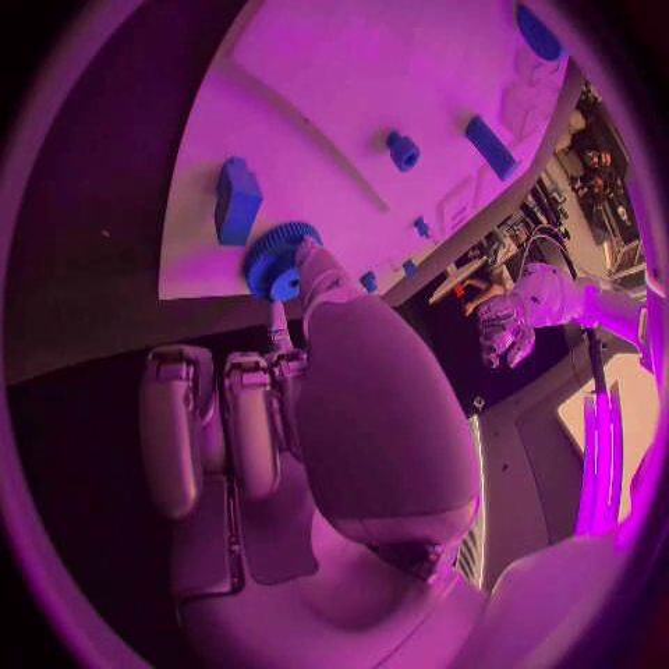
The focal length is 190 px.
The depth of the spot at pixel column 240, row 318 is 19 centimetres.
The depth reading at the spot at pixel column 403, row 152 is 7 centimetres.
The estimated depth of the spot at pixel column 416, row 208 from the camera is 16 centimetres.
